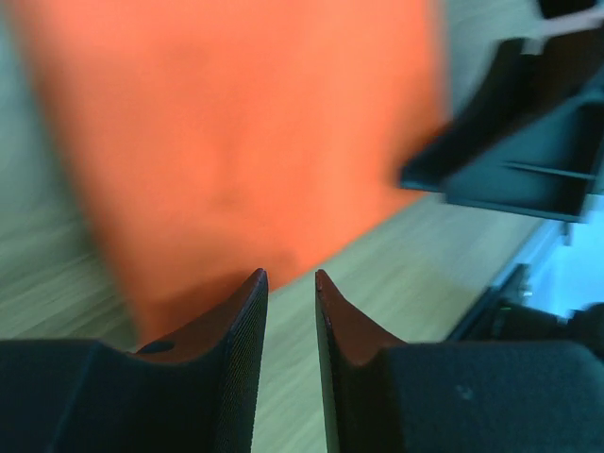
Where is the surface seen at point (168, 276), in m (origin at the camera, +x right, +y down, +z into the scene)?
(-0.052, 0.018, 0.141)

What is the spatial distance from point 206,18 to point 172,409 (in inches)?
5.05

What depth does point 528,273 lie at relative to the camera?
1.594ft

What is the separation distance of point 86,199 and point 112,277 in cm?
2.8

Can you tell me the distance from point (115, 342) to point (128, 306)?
0.014 metres

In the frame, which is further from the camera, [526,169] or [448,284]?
[448,284]

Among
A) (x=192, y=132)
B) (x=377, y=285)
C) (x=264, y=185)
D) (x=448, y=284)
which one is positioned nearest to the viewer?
(x=192, y=132)

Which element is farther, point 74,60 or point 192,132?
point 192,132

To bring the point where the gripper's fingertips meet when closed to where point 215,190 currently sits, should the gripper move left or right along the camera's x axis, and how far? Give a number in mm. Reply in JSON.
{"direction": "left", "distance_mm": 29}

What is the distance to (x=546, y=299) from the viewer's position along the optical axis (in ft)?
2.058

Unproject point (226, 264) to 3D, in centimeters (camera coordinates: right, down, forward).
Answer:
(-3.4, 1.4, 15.8)

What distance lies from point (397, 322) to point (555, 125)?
0.164 m

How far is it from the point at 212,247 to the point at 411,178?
127 mm

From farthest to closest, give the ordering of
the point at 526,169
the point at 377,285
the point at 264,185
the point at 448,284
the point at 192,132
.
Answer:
the point at 448,284 > the point at 377,285 > the point at 526,169 > the point at 264,185 > the point at 192,132

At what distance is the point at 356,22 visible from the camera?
0.181m

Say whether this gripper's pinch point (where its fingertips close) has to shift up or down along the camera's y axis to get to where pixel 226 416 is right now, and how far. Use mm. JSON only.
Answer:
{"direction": "down", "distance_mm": 19}

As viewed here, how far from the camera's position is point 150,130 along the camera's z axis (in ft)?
0.412

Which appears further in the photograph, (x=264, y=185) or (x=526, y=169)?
(x=526, y=169)

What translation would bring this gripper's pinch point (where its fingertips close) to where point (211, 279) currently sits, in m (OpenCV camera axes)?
(-0.032, 0.002, 0.006)

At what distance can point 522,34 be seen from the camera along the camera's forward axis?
1.065ft

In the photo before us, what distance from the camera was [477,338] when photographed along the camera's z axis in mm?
394

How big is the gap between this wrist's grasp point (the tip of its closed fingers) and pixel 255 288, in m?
0.032

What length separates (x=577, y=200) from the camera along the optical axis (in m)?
0.194

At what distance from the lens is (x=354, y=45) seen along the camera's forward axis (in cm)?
18.4

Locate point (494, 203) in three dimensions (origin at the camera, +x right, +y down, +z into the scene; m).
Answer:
(0.097, -0.014, 0.188)

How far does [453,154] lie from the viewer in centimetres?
22.3

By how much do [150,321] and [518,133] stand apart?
7.42 inches
